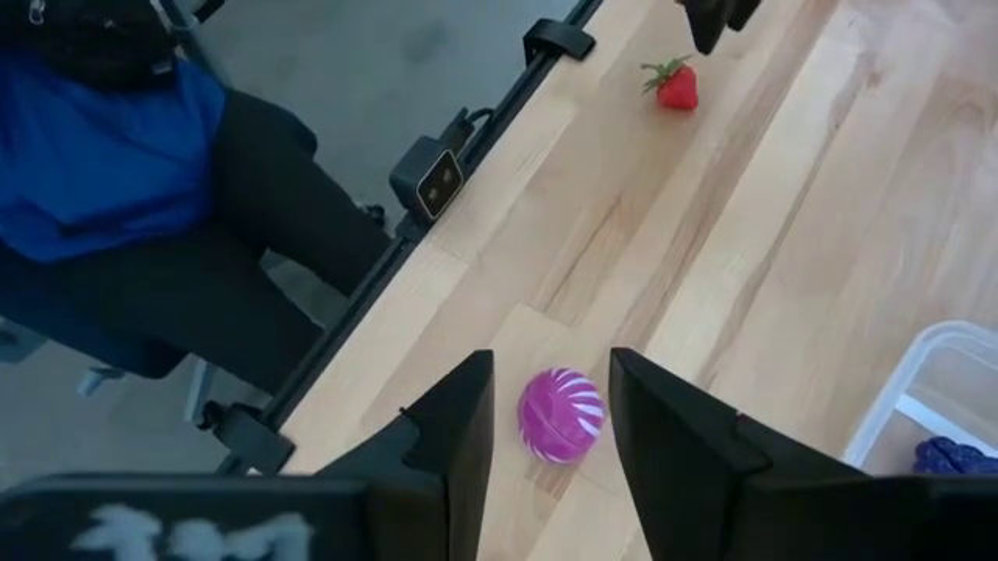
end effector advance needed to reach the striped magenta ball = 14.6 cm
the striped magenta ball left-right relation to gripper = right
TCP vertical move in camera frame for the striped magenta ball = down
